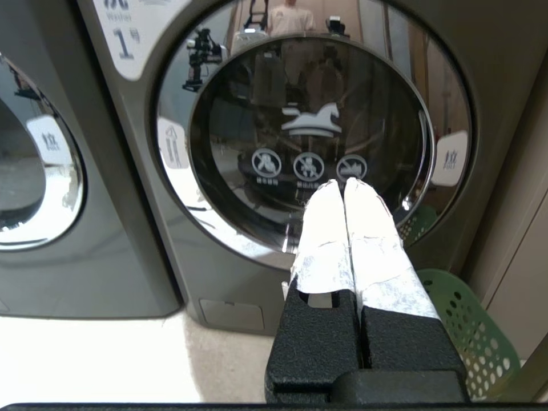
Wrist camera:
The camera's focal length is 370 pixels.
Camera distance of the spot at (x=471, y=70)? Answer in millimeters.

504 millimeters

If I'm looking through this camera, how far away is the spot at (x=357, y=138)? Answer in millimeters.

607 millimeters

depth of the spot at (x=132, y=214)
Answer in millimeters.

849 millimeters

What distance separates the spot at (x=100, y=229) from the spot at (x=132, y=214)? Answer in millimeters.

83 millimeters

How much distance separates the camera from the spot at (x=100, y=229)? Answer in millimeters.

865 millimeters

From the camera's point of view, how much farther is the spot at (x=142, y=36) than the spot at (x=466, y=25)? Answer in millimeters.

85 millimeters

